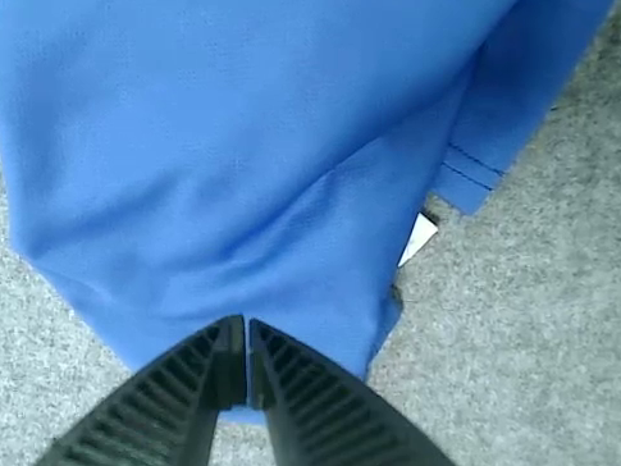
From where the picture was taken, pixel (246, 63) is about 18 centimetres away.
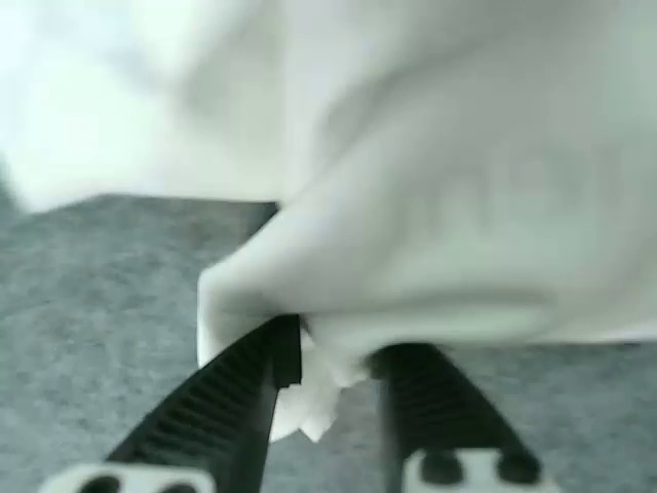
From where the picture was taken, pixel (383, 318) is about 12 centimetres away.
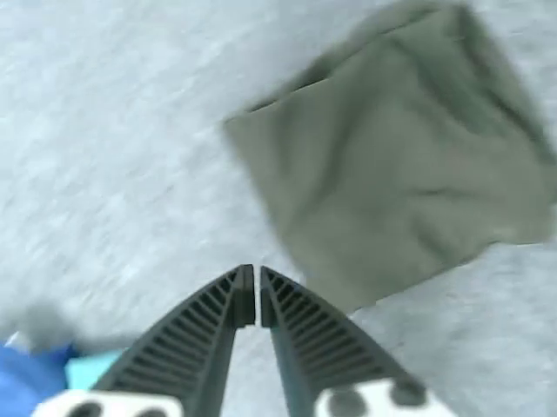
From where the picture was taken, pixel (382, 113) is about 28 centimetres away.
